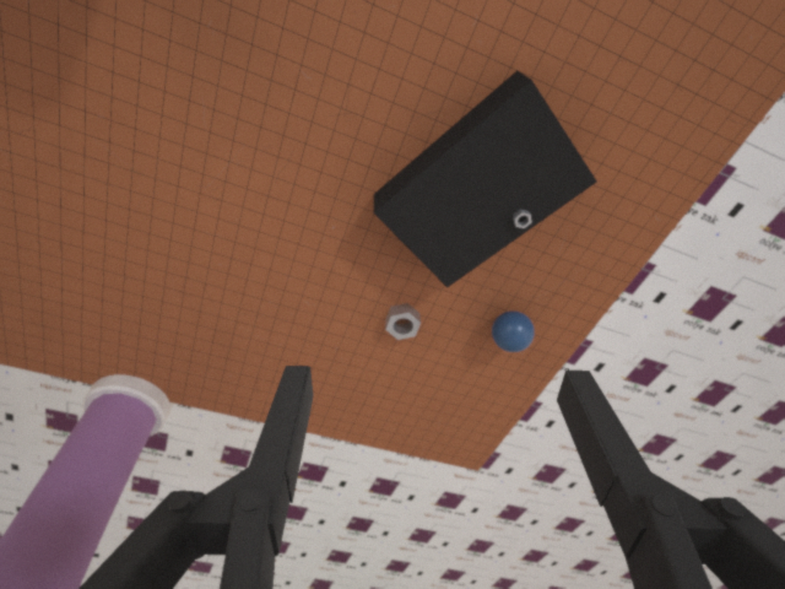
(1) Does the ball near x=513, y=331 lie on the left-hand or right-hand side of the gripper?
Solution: I'm going with right.
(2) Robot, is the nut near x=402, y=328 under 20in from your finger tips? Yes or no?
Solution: yes
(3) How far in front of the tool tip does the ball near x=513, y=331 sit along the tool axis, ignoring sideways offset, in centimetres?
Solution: 25.3cm more.
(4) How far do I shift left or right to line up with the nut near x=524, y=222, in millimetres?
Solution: 95mm right, more or less.
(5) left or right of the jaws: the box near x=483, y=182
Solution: For the box near x=483, y=182, it's right.
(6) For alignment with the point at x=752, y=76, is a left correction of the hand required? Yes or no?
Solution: no
